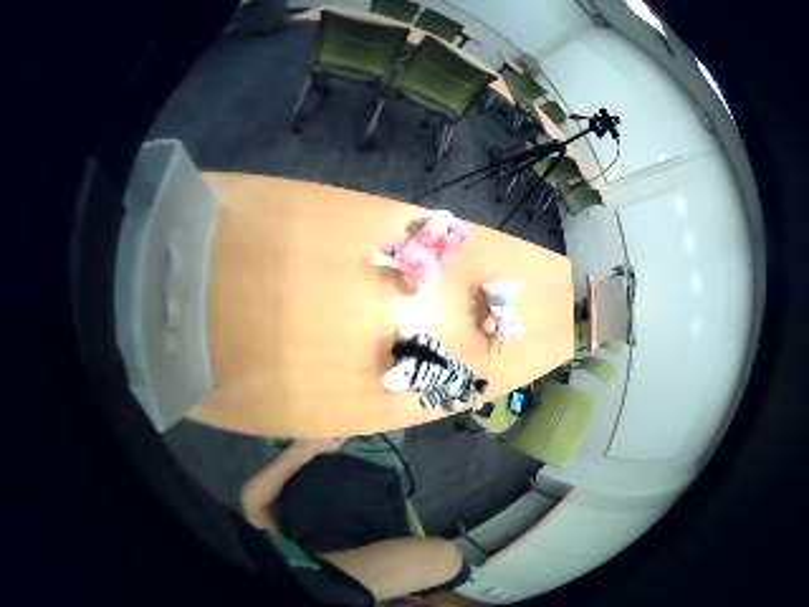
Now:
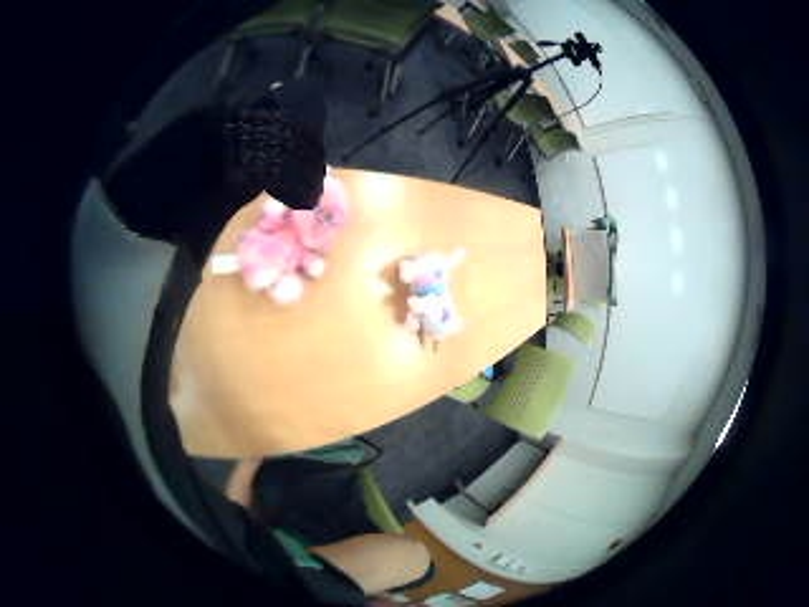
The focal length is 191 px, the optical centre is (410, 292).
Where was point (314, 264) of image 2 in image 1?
[439, 273]
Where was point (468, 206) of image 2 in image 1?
[520, 253]
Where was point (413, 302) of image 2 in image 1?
[495, 309]
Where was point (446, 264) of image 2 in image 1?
[514, 287]
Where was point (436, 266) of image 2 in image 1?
[507, 288]
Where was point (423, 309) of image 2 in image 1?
[501, 314]
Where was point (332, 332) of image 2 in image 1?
[439, 323]
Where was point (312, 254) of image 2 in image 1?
[440, 265]
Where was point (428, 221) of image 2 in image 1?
[497, 260]
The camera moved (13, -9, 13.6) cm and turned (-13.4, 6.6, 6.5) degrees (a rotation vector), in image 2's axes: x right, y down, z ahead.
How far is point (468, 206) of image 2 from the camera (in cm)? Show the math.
Same point in image 1: (520, 253)
Lens distortion: too large to triangulate
Estimated depth ≈ 39.1 cm
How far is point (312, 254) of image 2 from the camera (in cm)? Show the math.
Same point in image 1: (440, 265)
Lens distortion: too large to triangulate
Estimated depth ≈ 21.2 cm
